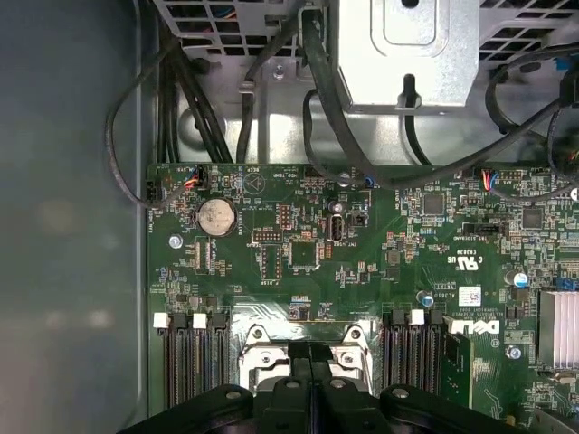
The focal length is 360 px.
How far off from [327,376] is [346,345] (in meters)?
0.09

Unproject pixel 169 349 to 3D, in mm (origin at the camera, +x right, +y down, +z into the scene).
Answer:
(-67, 73, 203)

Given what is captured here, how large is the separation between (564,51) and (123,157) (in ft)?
0.78

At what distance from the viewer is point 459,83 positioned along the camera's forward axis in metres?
0.12

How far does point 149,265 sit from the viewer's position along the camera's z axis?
20.4 centimetres

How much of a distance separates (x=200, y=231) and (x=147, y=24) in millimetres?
118

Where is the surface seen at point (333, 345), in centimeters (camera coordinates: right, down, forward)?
(2.6, 7.0, 20.3)

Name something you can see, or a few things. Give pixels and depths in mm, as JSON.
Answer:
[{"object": "green motherboard", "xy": [363, 244], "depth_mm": 206}]

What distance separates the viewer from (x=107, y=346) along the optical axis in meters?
0.16

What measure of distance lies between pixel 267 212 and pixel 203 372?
9.9 centimetres

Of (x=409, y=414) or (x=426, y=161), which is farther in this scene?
(x=426, y=161)

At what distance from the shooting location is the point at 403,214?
0.676 ft

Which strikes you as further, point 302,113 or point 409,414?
point 302,113

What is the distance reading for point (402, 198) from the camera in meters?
0.21

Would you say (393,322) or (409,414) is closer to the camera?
(409,414)

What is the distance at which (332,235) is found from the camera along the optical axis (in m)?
0.19

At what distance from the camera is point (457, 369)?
0.611 feet

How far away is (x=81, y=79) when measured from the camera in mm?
141
